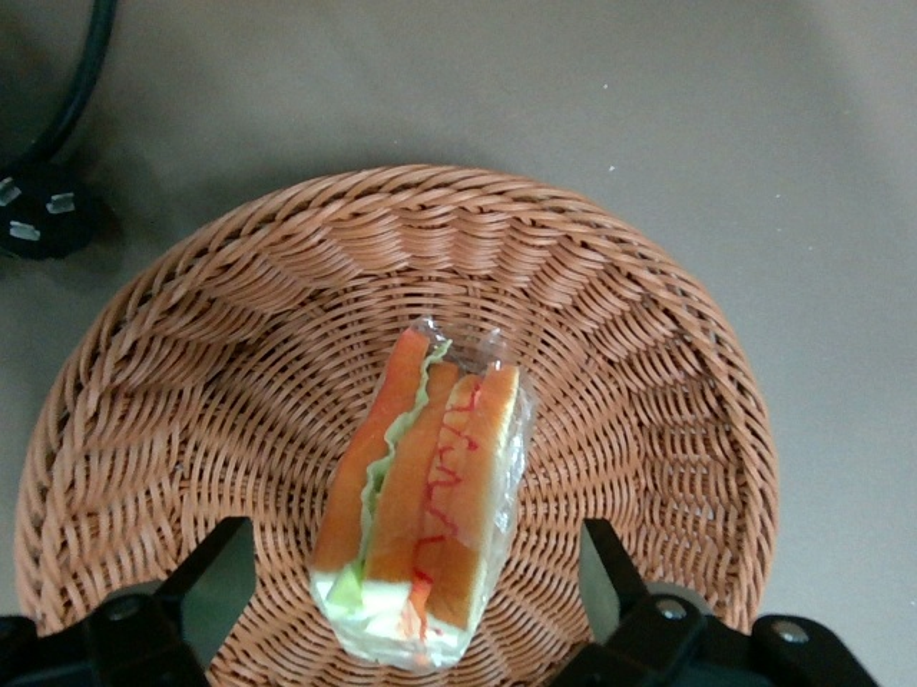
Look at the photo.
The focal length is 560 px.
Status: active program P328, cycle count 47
What's the straight-line gap from fingertip to the round reddish-brown wicker basket @ <652, 379>? Use a full sentence. -> The round reddish-brown wicker basket @ <652, 379> sits 134 mm from the gripper's fingertips.
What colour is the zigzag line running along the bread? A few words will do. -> Red
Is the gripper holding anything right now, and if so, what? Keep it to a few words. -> Nothing, its jaws are open
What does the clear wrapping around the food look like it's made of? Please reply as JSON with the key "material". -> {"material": "plastic"}
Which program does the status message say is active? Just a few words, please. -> P328
What's the distance between the gripper's fingertips and the spot @ <427, 488>? Use a full sentence. -> The Euclidean distance from the gripper fingertips to the spot @ <427, 488> is 14 mm.
